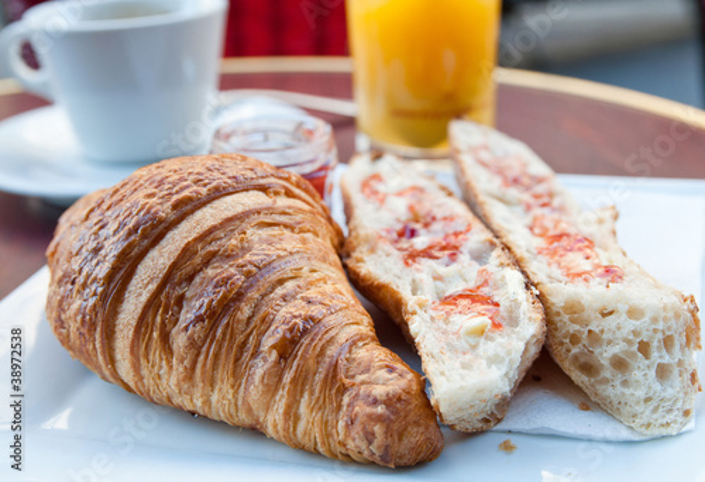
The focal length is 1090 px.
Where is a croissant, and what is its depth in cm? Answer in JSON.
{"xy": [233, 310], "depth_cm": 31.4}
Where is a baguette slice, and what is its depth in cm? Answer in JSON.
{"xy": [442, 288], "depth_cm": 34.9}
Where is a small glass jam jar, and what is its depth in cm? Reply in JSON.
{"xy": [285, 145], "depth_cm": 41.5}
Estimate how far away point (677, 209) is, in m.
0.417
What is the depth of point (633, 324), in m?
0.318
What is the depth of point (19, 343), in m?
0.351
